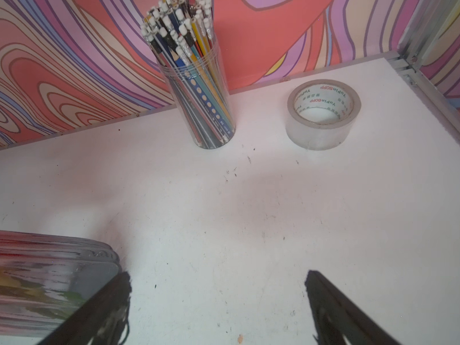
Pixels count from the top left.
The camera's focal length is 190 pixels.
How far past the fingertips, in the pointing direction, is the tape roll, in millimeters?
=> 281
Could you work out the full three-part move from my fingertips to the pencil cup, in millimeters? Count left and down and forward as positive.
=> 31, -73, 210
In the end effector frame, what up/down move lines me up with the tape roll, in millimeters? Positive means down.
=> -40
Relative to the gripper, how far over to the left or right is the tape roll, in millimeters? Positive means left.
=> -175
